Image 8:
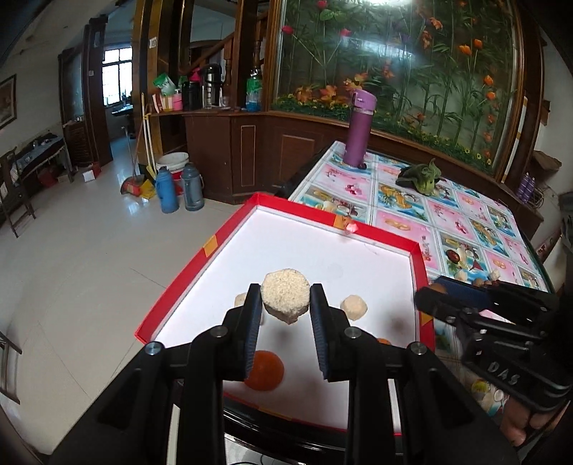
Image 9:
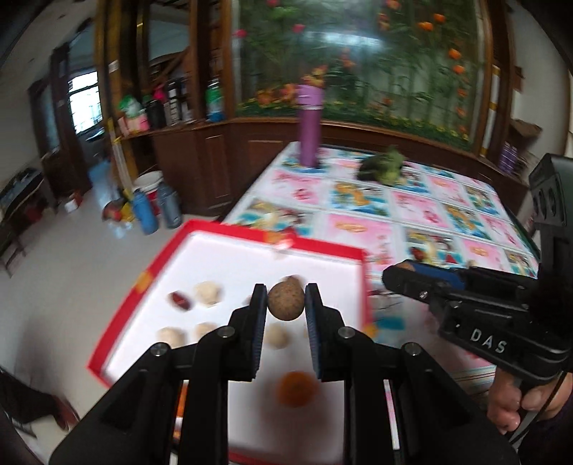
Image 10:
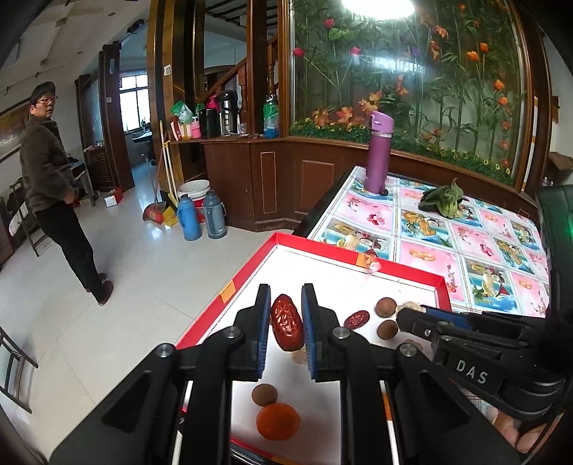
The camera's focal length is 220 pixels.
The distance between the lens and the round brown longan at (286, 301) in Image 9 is 4.5 in.
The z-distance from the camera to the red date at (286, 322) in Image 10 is 4.3 in.
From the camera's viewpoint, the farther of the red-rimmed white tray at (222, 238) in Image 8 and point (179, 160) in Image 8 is point (179, 160) in Image 8.
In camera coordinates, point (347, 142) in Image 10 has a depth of 49.3 in.
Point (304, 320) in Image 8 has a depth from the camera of 8.0 in.
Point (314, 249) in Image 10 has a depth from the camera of 12.3 in.
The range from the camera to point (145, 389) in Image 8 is 1.8 in.
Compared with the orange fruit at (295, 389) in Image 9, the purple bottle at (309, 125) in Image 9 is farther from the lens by 13.9 in.
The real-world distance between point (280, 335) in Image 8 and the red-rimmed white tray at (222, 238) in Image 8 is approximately 5.4 in.
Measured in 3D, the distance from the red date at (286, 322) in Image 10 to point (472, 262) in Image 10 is 16.2 in.
